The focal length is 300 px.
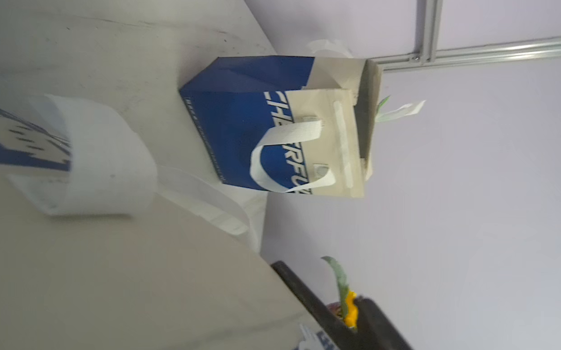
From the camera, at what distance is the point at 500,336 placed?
0.64m

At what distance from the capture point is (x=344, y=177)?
18.10 inches

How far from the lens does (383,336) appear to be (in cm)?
9.7

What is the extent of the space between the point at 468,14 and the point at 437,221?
43.5 cm

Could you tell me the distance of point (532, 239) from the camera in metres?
0.65

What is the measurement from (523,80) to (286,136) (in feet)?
2.15

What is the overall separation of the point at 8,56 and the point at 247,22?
48.8 centimetres

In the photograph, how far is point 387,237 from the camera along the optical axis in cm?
75.0

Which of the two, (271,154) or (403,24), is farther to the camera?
(403,24)

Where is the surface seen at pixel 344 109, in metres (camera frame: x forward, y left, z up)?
(0.380, -0.080, 0.078)

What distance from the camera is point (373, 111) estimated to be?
0.41 m

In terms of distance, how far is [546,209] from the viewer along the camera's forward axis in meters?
0.65

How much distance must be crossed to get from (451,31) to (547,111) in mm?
266

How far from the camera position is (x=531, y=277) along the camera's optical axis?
25.14 inches

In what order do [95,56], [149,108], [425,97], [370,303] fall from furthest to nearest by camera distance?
[425,97], [149,108], [95,56], [370,303]

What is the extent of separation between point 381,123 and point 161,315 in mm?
811

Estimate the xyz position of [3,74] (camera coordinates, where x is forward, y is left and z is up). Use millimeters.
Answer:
(261, 249, 85)

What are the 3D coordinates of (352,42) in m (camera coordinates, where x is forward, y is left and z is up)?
(0.771, -0.187, 0.326)

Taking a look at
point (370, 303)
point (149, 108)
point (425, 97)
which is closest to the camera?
point (370, 303)

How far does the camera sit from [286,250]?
83.5 cm

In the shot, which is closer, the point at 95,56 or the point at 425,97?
the point at 95,56

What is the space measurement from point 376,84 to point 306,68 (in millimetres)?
100

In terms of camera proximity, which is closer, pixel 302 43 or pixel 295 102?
pixel 295 102
